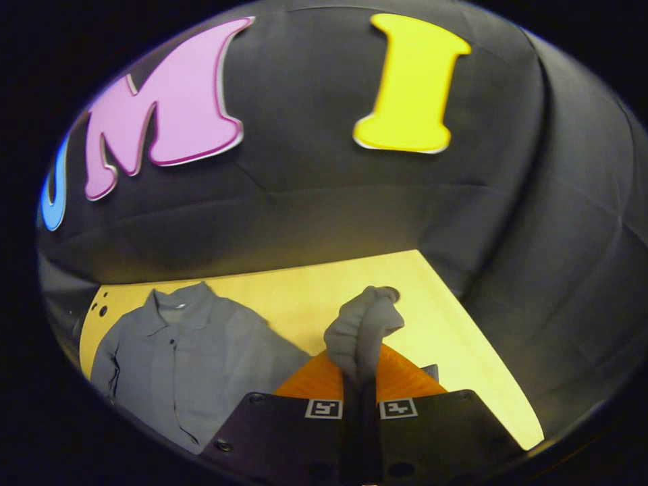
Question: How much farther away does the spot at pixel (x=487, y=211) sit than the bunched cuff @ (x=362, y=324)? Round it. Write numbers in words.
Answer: twenty-seven centimetres

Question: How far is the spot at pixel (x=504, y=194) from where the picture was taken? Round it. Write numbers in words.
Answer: thirty-seven centimetres

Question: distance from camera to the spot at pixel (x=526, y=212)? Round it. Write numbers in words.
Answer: thirty-four centimetres

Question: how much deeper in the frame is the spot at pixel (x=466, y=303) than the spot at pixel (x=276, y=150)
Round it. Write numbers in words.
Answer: twenty-six centimetres

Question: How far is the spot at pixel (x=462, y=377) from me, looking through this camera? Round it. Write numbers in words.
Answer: twenty-one centimetres

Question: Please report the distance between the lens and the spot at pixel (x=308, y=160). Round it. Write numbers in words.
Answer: twenty-nine centimetres

